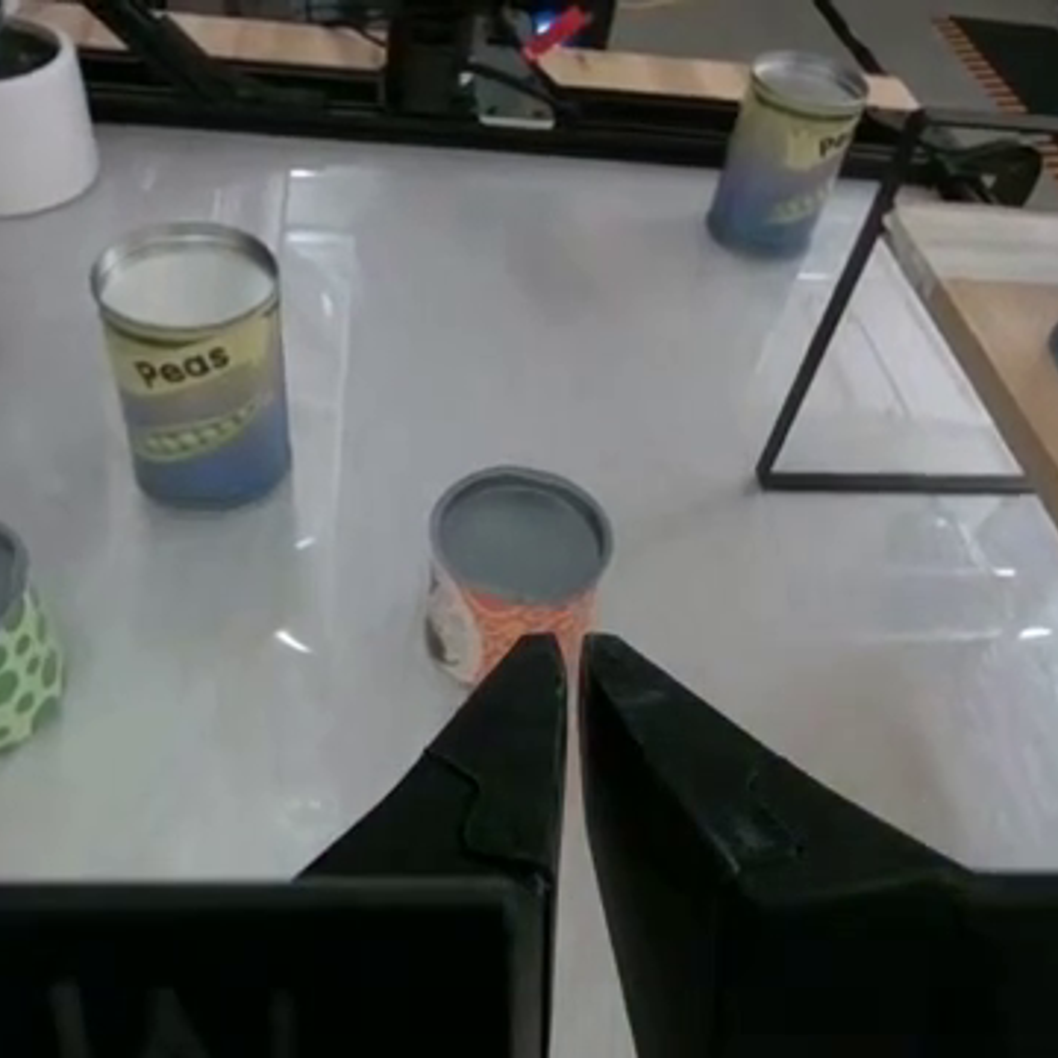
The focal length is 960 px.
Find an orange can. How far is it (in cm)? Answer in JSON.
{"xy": [518, 524], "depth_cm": 34.3}
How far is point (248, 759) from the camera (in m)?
0.331
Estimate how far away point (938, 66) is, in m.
2.938
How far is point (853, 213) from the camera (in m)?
0.641
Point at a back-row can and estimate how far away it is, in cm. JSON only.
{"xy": [800, 116], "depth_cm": 51.8}
